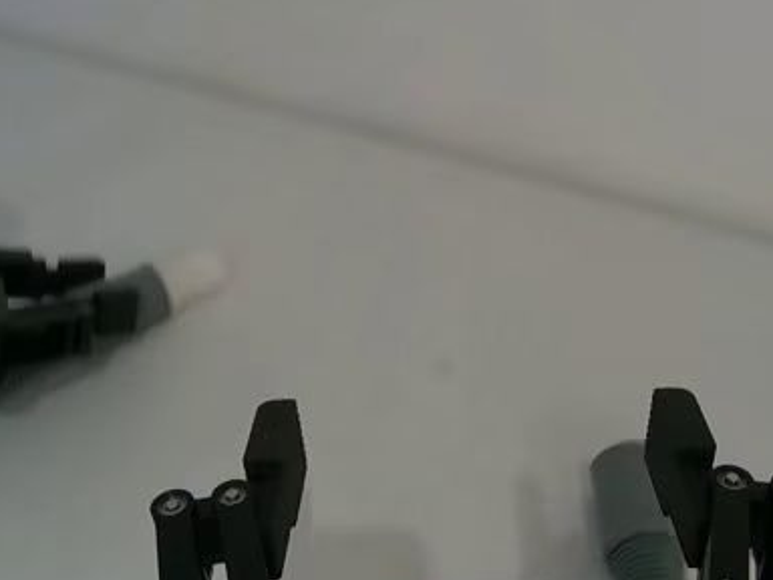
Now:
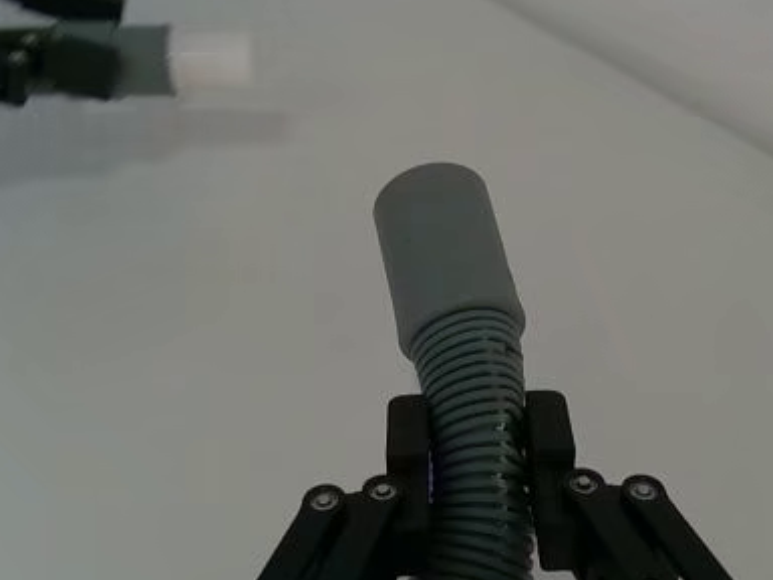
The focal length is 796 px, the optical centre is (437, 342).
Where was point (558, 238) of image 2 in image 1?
[558, 332]
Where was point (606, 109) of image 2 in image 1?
[567, 219]
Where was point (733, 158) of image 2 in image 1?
[682, 246]
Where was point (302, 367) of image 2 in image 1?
[366, 476]
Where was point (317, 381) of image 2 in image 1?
[383, 487]
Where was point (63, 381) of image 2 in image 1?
[139, 526]
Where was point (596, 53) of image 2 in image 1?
[544, 173]
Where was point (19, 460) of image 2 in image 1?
out of view
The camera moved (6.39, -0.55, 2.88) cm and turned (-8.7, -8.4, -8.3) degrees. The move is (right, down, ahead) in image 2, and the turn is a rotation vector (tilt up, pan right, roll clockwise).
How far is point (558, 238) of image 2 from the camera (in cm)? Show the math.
In image 1: (558, 332)
Lens distortion: small
Corrected for the turn = (558, 332) rotated by (8.7, 8.4, 8.3) degrees = (692, 235)
Disparity in x = 692 - 558 = 134 px
Pixels from centre = 692 - 437 = 255 px
Depth = (focal length * move right - pixels from centre * move ahead) / disparity = (796 * 6.39 - 255 * 2.88) / 134 = (5086.44 - 734.4) / 134 = 4352.04 / 134 = 32.5 cm
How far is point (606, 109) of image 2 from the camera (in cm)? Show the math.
In image 1: (567, 219)
Lens distortion: small
Corrected for the turn = (567, 219) rotated by (8.7, 8.4, 8.3) degrees = (724, 115)
Disparity in x = 724 - 606 = 118 px
Pixels from centre = 724 - 437 = 287 px
Depth = (focal length * move right - pixels from centre * move ahead) / disparity = (796 * 6.39 - 287 * 2.88) / 118 = (5086.44 - 826.56) / 118 = 4259.88 / 118 = 36.1 cm
